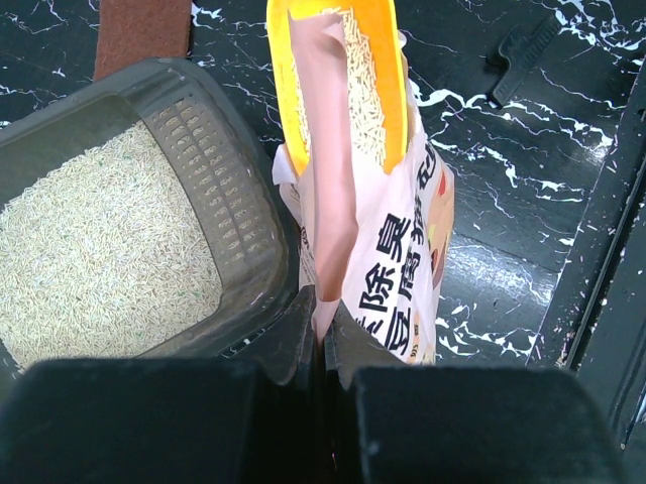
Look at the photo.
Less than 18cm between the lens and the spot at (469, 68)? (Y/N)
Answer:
N.
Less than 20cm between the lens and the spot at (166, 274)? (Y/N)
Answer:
N.
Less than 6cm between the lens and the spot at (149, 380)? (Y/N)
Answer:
Y.
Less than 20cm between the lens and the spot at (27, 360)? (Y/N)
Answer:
N.
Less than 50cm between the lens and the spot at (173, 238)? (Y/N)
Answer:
Y.
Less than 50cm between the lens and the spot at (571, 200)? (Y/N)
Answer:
Y.
